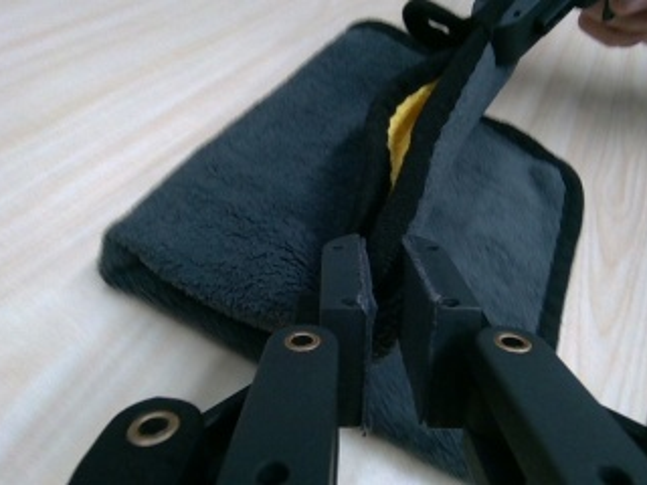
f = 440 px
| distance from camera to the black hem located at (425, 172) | 14.2 cm |
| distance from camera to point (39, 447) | 12.4 cm |
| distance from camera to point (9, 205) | 16.6 cm |
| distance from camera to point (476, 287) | 18.0 cm |
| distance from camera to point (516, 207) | 21.5 cm |
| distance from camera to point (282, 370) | 6.4 cm |
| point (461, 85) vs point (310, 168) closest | Point (461, 85) |
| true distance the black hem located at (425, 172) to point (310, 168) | 7.2 cm |
